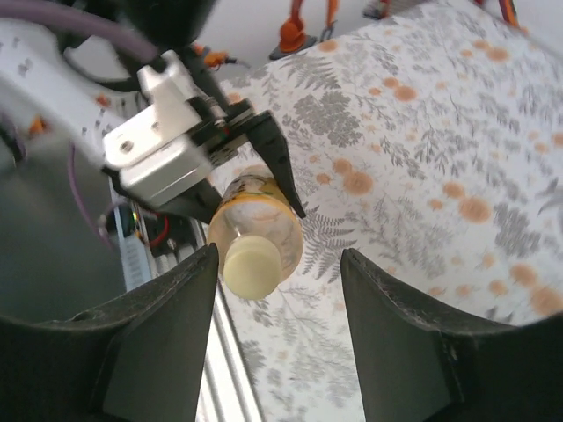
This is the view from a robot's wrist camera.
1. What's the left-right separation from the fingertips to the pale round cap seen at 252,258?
1.4 centimeters to the left
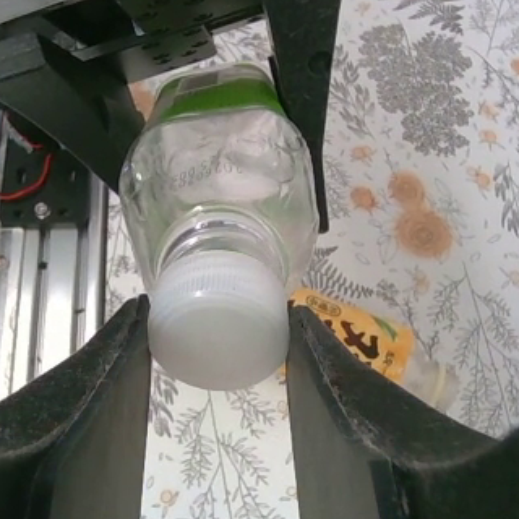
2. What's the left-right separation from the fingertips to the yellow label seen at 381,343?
10.0 centimeters to the right
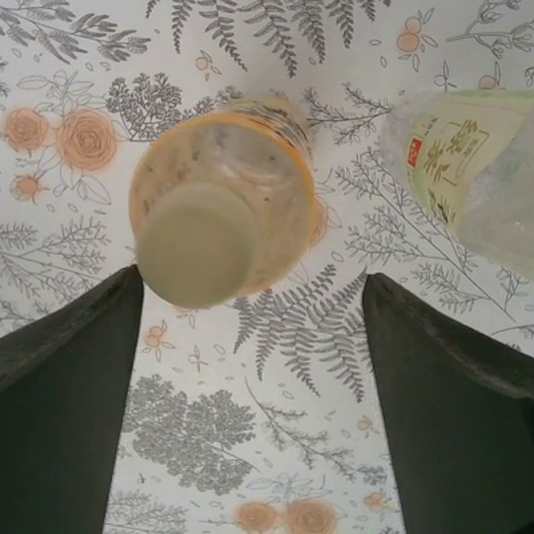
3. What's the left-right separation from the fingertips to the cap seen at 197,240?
1.4 centimeters to the left
